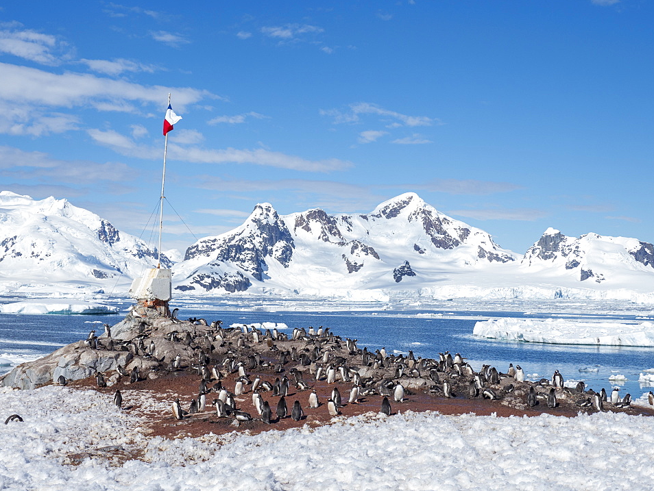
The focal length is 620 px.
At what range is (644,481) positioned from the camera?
11156 mm

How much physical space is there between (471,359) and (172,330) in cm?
2530

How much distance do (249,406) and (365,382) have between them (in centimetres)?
451

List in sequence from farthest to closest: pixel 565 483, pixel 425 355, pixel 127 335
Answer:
1. pixel 425 355
2. pixel 127 335
3. pixel 565 483

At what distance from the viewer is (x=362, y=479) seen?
11.6 meters

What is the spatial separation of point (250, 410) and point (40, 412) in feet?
20.3

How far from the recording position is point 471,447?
1325 centimetres

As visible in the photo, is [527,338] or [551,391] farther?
[527,338]

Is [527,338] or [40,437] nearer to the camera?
[40,437]

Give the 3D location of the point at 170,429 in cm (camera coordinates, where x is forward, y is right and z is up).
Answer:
(1606, -405, -476)

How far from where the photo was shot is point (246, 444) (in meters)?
14.0

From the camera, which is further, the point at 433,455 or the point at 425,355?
the point at 425,355

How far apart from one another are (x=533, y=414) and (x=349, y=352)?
37.3 ft

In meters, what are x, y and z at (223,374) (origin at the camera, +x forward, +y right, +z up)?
(22.26, -3.70, -4.65)

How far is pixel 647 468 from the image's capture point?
11.7 metres

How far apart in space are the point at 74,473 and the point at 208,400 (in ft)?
23.0

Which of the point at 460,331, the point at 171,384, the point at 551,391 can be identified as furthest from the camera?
the point at 460,331

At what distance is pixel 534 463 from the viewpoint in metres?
12.0

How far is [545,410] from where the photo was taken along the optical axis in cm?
1757

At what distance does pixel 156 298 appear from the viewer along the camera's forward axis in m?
29.8

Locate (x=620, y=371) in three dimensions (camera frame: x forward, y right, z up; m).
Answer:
(40.42, 19.11, -8.21)

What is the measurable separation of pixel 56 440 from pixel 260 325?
57381 mm

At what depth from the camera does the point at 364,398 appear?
61.0ft
